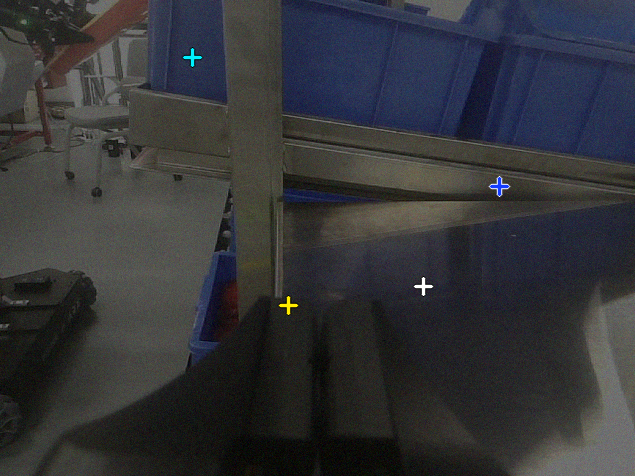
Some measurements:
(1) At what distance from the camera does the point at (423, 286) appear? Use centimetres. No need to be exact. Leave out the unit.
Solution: 43
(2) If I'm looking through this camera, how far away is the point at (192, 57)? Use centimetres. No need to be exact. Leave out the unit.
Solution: 65
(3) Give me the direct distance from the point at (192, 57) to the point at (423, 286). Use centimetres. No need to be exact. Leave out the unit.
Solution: 43
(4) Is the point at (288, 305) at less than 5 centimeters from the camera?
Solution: No.
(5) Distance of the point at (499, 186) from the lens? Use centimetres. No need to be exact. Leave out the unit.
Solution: 66
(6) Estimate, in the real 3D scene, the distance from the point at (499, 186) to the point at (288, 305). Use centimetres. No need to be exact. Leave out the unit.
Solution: 61
